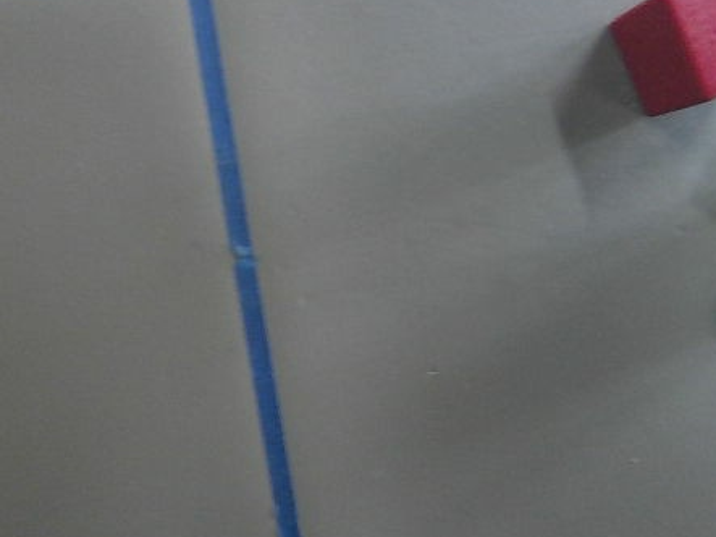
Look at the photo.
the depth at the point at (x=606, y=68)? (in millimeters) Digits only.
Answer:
347
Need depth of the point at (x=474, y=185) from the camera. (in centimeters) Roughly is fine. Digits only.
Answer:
34
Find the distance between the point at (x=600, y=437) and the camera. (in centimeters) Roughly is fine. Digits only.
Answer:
36
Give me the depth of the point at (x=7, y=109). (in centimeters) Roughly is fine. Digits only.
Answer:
31
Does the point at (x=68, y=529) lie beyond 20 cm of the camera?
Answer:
Yep
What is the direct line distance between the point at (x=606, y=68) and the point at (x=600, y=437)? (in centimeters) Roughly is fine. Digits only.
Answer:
17
